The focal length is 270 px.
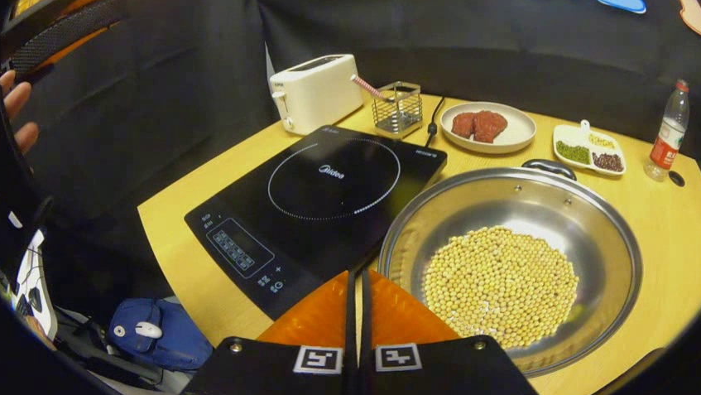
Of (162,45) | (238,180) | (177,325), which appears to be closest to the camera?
(238,180)

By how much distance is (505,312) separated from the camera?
20.3 centimetres

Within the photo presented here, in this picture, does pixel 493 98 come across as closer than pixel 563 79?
No

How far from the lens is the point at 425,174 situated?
0.336m

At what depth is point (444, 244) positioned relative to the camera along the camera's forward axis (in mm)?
277

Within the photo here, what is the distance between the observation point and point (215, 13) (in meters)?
0.681

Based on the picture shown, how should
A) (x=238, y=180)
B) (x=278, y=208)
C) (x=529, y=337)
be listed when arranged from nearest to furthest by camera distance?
(x=529, y=337)
(x=278, y=208)
(x=238, y=180)

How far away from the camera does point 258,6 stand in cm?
68.6

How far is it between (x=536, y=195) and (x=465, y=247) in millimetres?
109

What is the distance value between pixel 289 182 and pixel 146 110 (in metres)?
0.804

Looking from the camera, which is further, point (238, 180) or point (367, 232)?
point (238, 180)

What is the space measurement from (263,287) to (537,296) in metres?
0.268

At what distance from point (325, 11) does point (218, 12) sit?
0.452 metres

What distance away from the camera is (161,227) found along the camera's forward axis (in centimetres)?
37.9

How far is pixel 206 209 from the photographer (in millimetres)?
333

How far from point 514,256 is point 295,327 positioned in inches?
9.92

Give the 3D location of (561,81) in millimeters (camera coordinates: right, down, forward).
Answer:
(491, -281, 414)

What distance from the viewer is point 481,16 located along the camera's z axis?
426mm

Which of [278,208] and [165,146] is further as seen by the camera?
[165,146]

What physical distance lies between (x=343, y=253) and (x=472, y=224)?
151 mm

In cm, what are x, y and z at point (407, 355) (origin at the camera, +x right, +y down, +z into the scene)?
(1.7, 5.6, 6.7)

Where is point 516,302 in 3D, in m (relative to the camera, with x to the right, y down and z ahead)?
(0.159, 0.124, 0.207)

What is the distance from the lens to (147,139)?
29.30 inches
